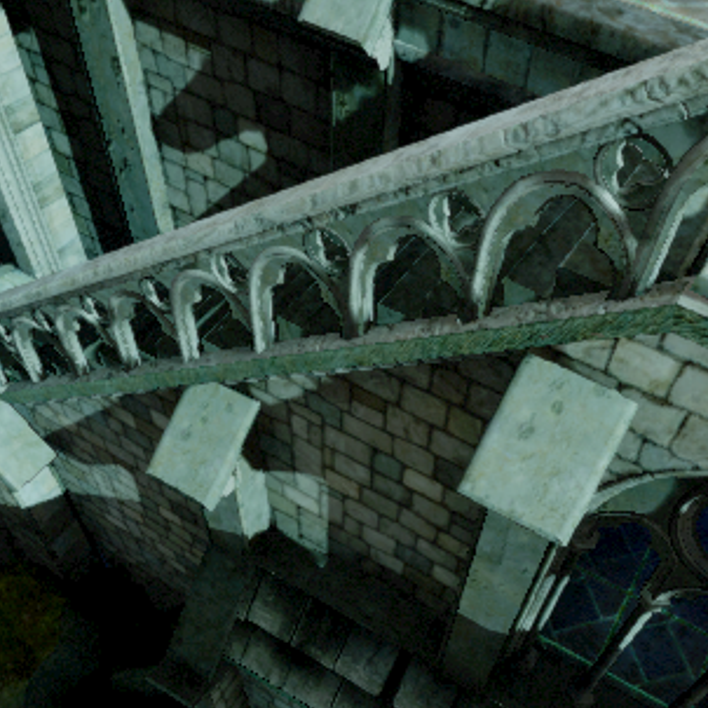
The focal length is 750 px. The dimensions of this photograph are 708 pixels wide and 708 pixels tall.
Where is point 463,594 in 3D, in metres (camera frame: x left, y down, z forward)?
(-0.99, 2.19, 6.48)

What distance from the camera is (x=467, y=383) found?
17.8 feet

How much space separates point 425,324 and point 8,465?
7.86 m

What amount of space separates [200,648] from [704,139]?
809cm

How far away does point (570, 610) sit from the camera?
9.10 meters

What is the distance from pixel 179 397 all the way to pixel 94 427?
7.80 feet

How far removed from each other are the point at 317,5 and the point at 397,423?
3.41 metres

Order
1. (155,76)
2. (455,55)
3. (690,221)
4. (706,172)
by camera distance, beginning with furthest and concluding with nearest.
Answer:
1. (155,76)
2. (455,55)
3. (690,221)
4. (706,172)

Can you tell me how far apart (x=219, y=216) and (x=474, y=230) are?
2230 mm

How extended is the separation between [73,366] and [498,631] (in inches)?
215

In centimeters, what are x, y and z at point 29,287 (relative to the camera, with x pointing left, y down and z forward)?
(322, -58, 819)

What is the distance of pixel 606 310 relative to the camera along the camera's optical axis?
4.16 m

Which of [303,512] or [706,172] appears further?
[303,512]

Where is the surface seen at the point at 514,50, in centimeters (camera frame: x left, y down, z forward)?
(-130, -233, 632)

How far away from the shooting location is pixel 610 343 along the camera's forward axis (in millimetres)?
4255

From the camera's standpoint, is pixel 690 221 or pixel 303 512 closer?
pixel 690 221

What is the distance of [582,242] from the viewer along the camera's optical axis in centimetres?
460

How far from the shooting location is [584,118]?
358 cm

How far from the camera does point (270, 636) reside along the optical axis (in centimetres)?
870

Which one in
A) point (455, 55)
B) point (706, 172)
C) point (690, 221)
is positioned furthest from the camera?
point (455, 55)

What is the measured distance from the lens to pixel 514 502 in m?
4.47

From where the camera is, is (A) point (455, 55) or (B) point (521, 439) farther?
(A) point (455, 55)

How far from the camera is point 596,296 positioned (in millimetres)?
4354
